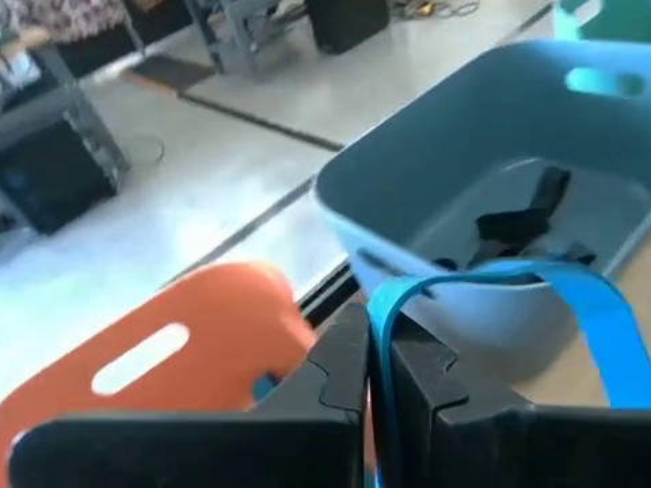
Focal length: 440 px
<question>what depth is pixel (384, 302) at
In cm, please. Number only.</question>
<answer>9.7</answer>
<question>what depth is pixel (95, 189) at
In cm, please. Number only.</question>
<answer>256.8</answer>
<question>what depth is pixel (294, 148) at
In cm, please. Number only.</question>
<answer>246.6</answer>
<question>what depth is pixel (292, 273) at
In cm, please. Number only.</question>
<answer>172.0</answer>
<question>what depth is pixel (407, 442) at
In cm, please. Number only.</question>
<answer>7.2</answer>
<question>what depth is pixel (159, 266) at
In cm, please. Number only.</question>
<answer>198.2</answer>
